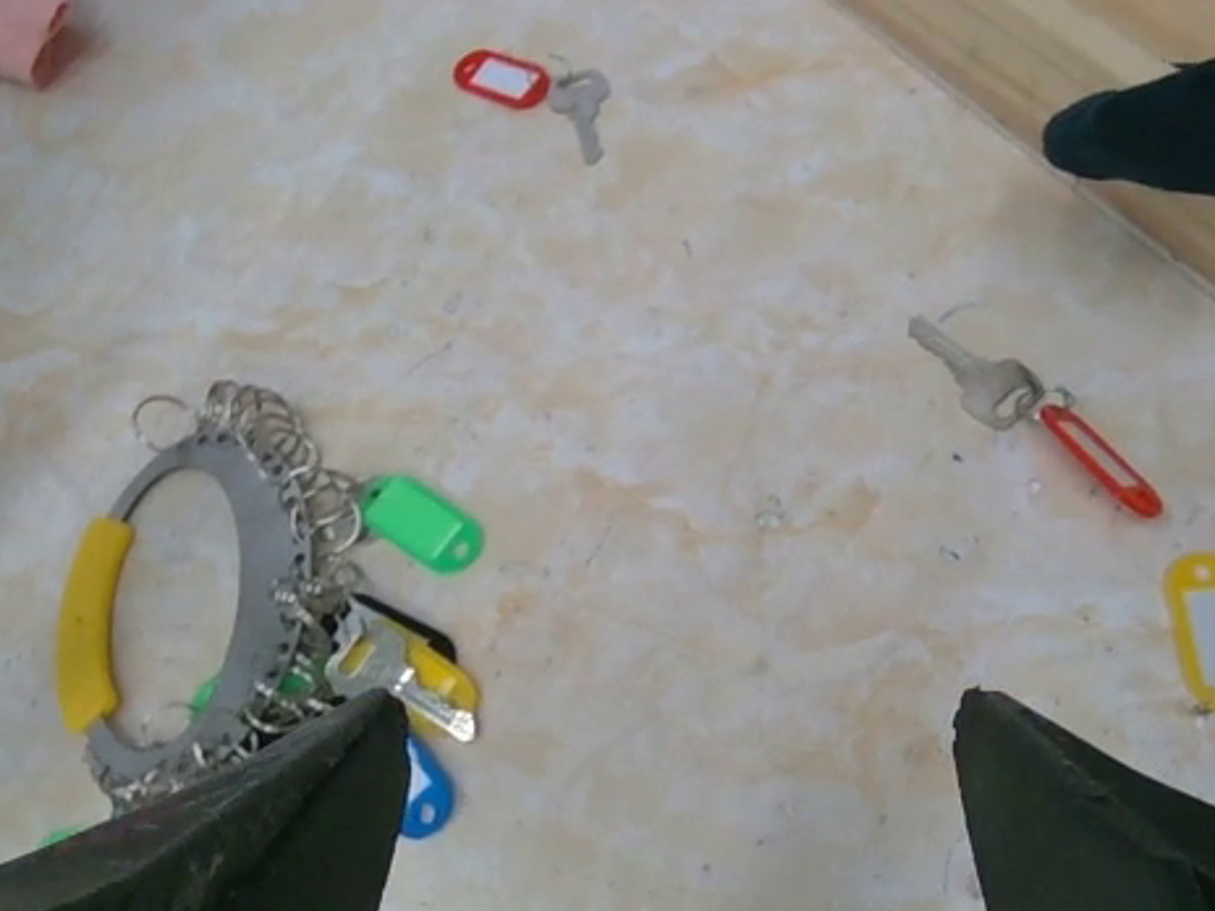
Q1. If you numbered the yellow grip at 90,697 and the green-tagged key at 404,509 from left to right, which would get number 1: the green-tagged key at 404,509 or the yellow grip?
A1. the yellow grip

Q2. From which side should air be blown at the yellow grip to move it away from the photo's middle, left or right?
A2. right

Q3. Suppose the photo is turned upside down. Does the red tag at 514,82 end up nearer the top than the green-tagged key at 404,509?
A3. no

